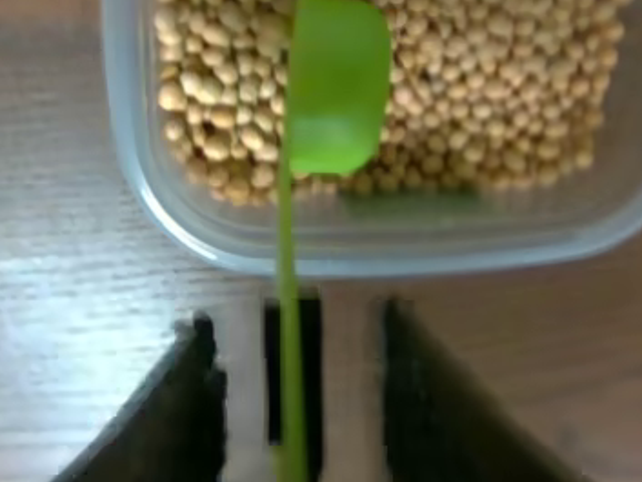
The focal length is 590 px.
To point right at the scoop, I need to shift 1.4cm to the right and 3.7cm up.
The gripper's remaining advance to be level with the scoop is 7.7cm.
